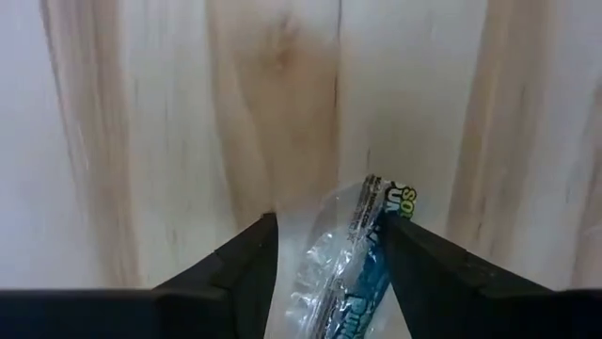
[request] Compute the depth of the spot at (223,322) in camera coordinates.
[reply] It's 0.055 meters away.
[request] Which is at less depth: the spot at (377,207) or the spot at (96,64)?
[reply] Looks like the spot at (96,64).
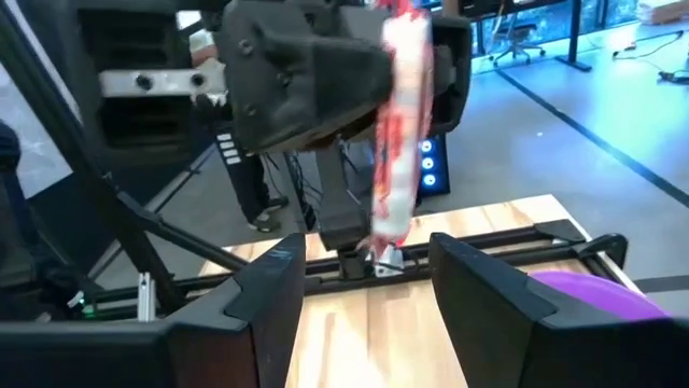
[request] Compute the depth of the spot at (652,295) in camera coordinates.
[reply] It's 1.366 meters away.
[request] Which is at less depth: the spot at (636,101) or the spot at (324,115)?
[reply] Looks like the spot at (324,115).
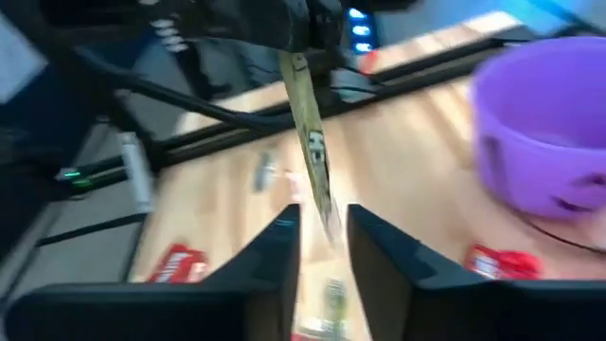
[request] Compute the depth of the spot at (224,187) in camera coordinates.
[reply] It's 0.554 meters away.
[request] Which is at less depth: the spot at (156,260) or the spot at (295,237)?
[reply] Looks like the spot at (295,237).
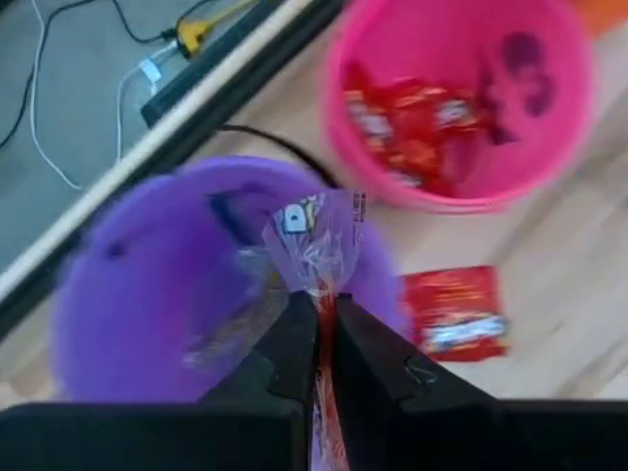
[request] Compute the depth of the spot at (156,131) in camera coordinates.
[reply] It's 0.341 meters away.
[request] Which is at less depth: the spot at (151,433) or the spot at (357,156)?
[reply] Looks like the spot at (151,433).
